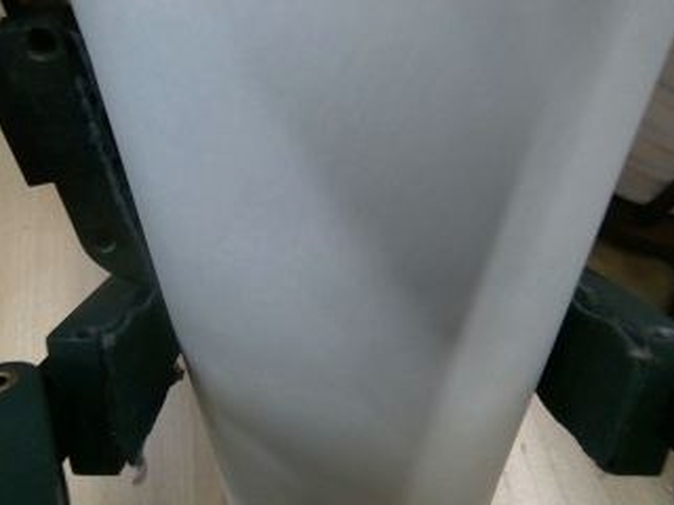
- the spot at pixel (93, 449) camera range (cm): 6.7
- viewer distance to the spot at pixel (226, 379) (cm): 6.6
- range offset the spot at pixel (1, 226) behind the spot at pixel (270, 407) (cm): 13.2
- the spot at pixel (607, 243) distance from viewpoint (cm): 17.9
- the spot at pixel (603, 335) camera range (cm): 7.2
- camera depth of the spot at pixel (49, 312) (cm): 17.7
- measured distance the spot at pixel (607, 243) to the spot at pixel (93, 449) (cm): 18.1
